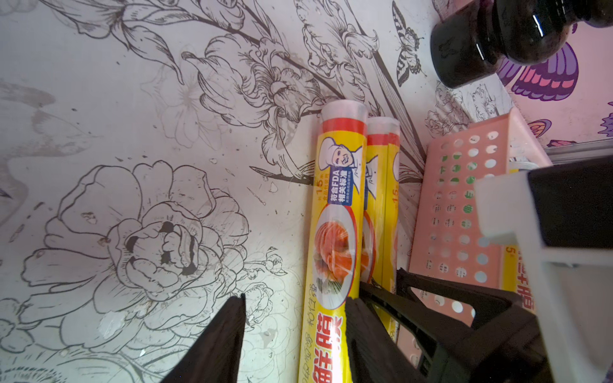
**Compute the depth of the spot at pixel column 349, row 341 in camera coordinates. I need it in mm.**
The range from the camera to the spot at pixel column 349, row 341 is 92 millimetres.

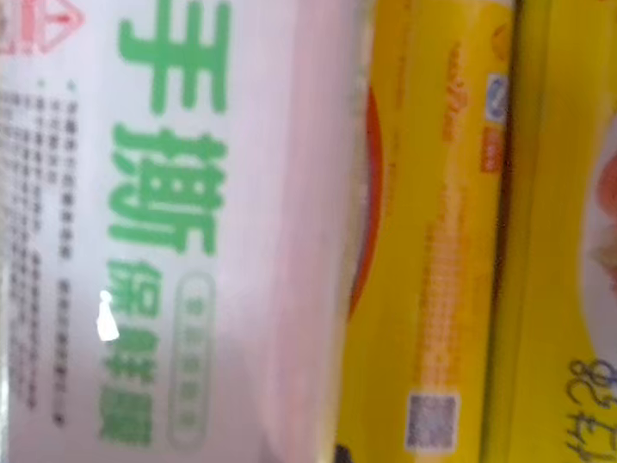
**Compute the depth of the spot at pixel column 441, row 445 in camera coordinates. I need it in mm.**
The range from the camera to the spot at pixel column 441, row 445 is 131 millimetres.

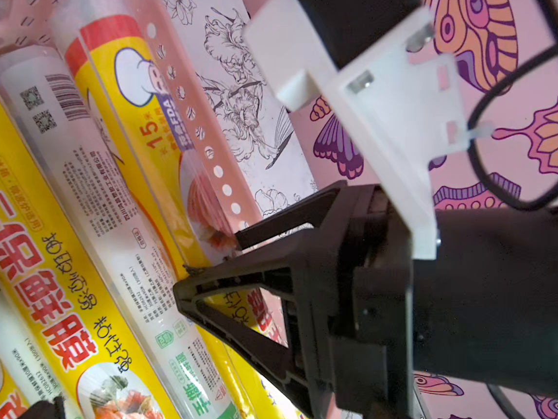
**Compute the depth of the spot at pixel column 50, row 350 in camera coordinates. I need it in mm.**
The range from the camera to the spot at pixel column 50, row 350 is 127 millimetres.

